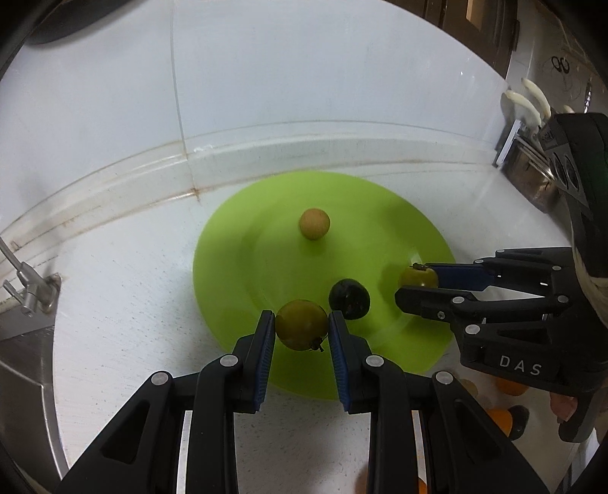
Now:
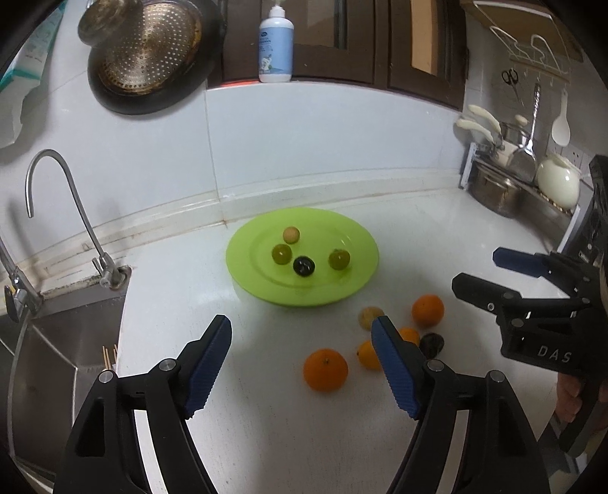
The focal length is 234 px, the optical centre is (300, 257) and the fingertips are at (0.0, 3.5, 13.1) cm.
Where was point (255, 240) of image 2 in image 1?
[251, 230]
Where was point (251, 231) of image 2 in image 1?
[243, 214]
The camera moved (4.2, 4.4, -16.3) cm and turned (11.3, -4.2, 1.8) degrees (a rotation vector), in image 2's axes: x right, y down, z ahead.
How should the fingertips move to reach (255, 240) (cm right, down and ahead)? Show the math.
Same point in image 1: (251, 230)
Lens distortion: small
Corrected for the turn = (251, 230) rotated by (-11.3, 4.2, -1.8) degrees = (269, 278)
Parallax in y = 278 - 240 = 38 px
Pixels from centre = 278 - 257 = 21 px
Depth = (focal length * move down - pixels from centre * move ahead) / parallax = (234 * 4.4 - 21 * (-16.3)) / 38 = (1029.6 - (-342.3)) / 38 = 1371.9 / 38 = 36.1 cm
Right of the camera ~ -7.1 cm
Down from the camera ~ -2.6 cm
From the fingertips = (right, down, depth) - fingertips = (-7.1, -2.6, 36.1) - (0.0, 3.5, 13.1) = (-7.1, -6.1, 23.0) cm
Is that point where the fingertips would close? no
